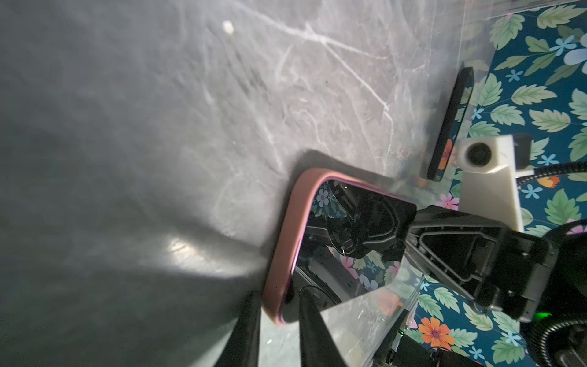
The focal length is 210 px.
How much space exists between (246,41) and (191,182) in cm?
4.4

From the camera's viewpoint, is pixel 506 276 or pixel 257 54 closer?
pixel 257 54

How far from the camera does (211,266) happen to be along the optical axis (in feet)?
0.245

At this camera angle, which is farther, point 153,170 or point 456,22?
point 456,22

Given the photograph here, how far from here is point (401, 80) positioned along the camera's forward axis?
0.153 metres

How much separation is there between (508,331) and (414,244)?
0.663 metres

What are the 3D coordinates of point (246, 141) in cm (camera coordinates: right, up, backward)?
(-1.2, 1.5, -7.2)

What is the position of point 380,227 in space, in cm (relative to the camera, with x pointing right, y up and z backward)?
(7.4, -2.9, -15.1)

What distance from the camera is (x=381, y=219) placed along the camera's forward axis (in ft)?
0.490

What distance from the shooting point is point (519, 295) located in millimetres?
165

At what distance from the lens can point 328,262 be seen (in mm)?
112

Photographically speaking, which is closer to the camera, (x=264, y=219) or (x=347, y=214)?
(x=264, y=219)

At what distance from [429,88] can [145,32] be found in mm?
248

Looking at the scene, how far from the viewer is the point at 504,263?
0.579 ft

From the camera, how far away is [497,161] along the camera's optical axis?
0.179 m

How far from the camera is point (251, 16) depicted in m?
0.063

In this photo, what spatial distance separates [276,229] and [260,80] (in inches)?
2.30

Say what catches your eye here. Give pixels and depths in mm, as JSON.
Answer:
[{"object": "case", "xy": [295, 222], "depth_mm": 91}, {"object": "dark phone-like slab", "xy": [451, 121], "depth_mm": 287}]
